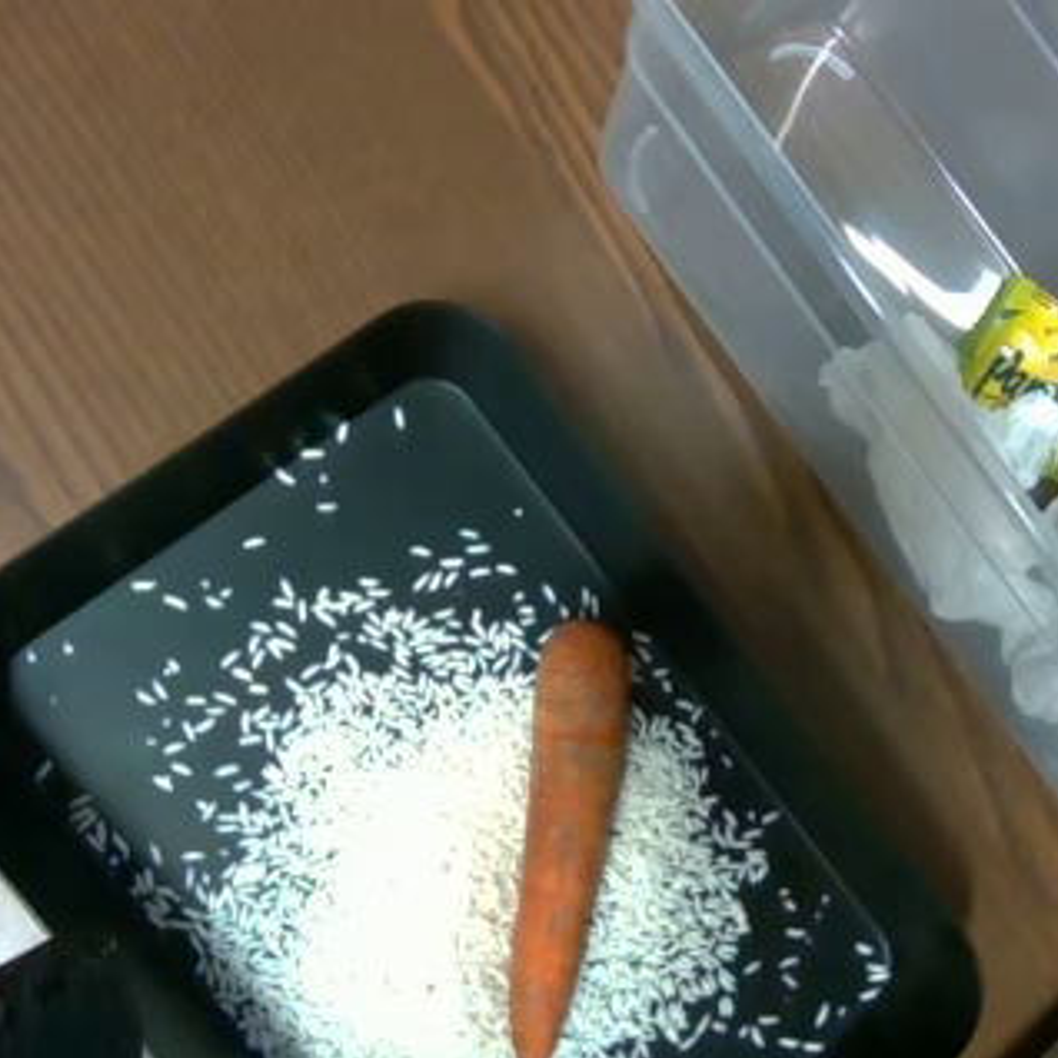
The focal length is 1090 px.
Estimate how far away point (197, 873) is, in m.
0.31
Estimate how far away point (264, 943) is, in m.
0.31
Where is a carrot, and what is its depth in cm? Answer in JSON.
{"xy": [583, 677], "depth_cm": 31.3}
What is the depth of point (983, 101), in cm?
35.7
